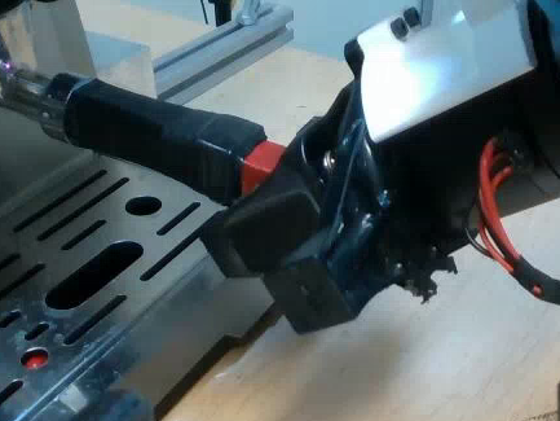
From the lens, the holder seen at <154, 134> is about 274 millimeters away.
Compared with the surface at <364, 165>, the wooden table seen at <431, 391> is farther from the lens by 167 millimeters.
The depth of the surface at <388, 363> is 401 millimeters.
In camera coordinates, the surface at <70, 372> has a depth of 323 millimeters.
The surface at <539, 236> has a depth from the camera of 496 millimeters.
